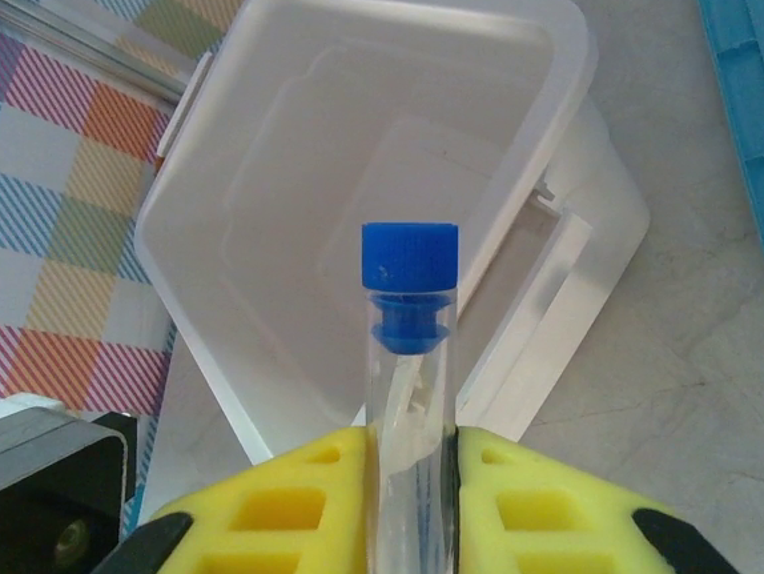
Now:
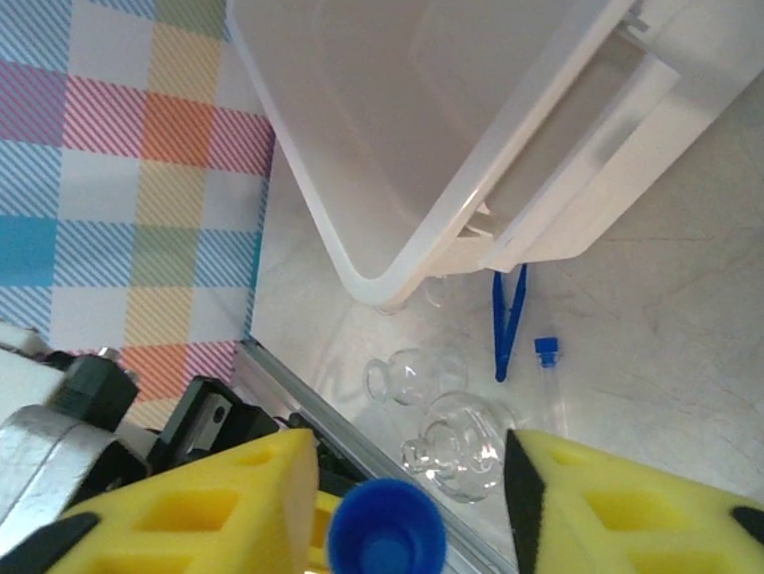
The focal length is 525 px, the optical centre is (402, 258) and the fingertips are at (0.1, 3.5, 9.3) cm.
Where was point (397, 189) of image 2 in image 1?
[312, 380]
